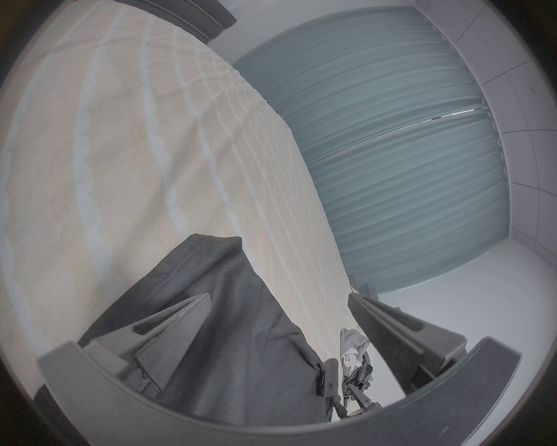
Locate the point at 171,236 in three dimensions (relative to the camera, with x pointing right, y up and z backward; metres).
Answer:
(-0.094, -0.012, -0.116)

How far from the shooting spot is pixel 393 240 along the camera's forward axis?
1360 millimetres

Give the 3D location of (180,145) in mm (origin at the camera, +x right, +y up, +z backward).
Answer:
(-113, 89, -144)

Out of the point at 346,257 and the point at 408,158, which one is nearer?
the point at 408,158

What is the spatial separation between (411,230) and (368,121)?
3.907 feet

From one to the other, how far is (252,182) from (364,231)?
1.51 m

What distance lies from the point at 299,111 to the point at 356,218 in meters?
1.25

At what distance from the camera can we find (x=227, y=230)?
184 mm

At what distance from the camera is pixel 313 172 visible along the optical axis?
1453mm

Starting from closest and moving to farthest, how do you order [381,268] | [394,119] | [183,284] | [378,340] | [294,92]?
[378,340] → [183,284] → [394,119] → [294,92] → [381,268]

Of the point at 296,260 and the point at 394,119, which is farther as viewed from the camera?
the point at 394,119

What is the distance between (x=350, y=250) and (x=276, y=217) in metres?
1.50

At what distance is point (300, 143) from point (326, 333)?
1545mm

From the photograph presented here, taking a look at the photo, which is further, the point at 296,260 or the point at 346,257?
the point at 346,257

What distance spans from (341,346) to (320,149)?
60.07 inches

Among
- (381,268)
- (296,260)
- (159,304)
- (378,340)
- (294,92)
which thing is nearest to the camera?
(378,340)

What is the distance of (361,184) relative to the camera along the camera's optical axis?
1.34 meters

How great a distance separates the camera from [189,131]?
162mm

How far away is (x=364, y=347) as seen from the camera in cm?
45.9

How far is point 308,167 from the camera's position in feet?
4.78

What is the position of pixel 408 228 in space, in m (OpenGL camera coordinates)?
(1.359, -0.059, -1.267)

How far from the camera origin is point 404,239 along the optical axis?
1.31m

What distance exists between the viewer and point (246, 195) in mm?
248
